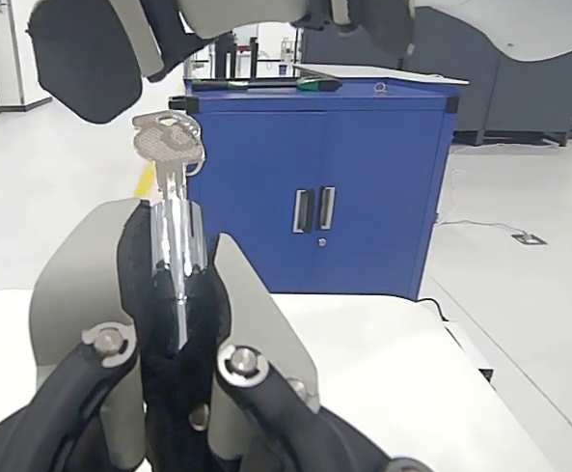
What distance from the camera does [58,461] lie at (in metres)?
0.066

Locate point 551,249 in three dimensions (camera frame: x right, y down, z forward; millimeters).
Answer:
(1247, 66, 2490)

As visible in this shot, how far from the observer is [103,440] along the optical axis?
81 mm

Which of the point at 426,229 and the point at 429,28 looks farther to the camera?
the point at 429,28

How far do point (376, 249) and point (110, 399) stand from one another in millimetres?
1206

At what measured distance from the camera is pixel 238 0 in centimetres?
20.2

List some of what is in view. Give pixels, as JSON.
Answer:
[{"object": "key", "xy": [165, 141]}]

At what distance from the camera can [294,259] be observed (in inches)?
48.22

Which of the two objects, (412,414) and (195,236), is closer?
(195,236)

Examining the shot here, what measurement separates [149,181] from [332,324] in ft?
8.917

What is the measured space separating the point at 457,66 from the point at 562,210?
167.5 centimetres

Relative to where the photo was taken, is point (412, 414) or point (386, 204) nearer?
point (412, 414)

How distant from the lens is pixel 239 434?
85 millimetres

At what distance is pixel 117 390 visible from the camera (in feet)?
0.273

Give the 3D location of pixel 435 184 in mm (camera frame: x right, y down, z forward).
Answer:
(356, -124, 1226)

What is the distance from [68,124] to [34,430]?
221.11 inches

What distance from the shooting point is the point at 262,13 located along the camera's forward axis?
20.6 centimetres

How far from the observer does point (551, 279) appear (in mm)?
2212
